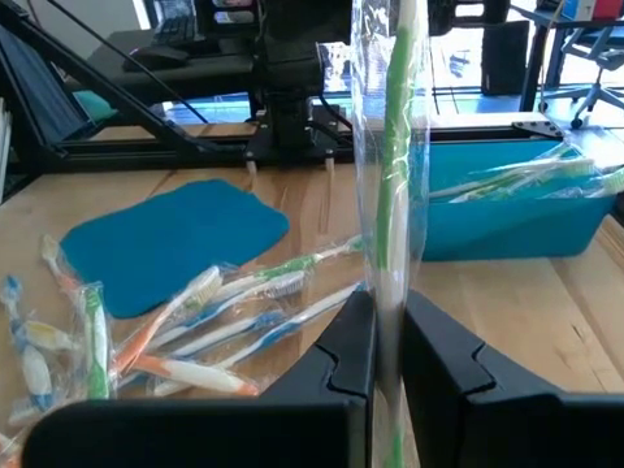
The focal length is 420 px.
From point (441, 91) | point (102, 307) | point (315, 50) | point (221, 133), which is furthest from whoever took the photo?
point (441, 91)

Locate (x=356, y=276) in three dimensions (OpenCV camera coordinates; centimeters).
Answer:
(4.1, 3.8, 38.1)

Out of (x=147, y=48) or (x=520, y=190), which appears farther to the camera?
(x=147, y=48)

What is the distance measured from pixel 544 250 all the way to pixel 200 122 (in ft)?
2.01

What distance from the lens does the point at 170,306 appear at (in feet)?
1.07

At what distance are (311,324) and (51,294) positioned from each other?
242mm

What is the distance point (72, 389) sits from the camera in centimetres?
28.6

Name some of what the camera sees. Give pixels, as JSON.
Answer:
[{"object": "clear wrapper", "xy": [390, 155]}]

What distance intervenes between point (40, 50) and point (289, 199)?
350 millimetres

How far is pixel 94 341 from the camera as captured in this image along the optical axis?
11.78 inches

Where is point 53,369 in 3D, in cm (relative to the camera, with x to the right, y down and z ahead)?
(-17.7, 9.4, 30.7)

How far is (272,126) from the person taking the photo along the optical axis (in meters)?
0.57

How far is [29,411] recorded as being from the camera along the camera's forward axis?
283 millimetres

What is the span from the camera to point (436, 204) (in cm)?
34.9

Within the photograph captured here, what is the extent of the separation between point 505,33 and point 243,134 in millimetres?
2837

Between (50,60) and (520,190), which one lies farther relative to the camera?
(50,60)

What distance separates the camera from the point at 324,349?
0.07 m

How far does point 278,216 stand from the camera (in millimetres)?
478
